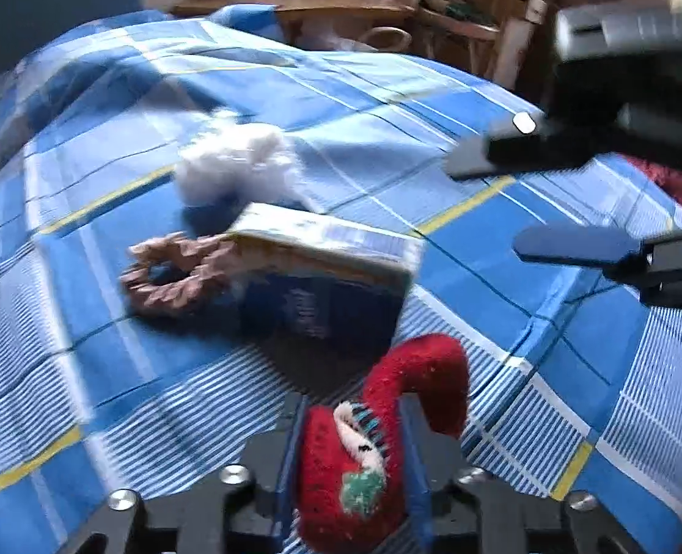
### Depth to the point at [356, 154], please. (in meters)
Somewhere near 0.278 m.

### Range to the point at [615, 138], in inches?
Its depth is about 2.9 in.

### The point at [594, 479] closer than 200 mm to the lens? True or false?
True.

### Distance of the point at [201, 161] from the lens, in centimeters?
Around 20.5 cm.

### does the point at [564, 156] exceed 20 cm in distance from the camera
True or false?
False.

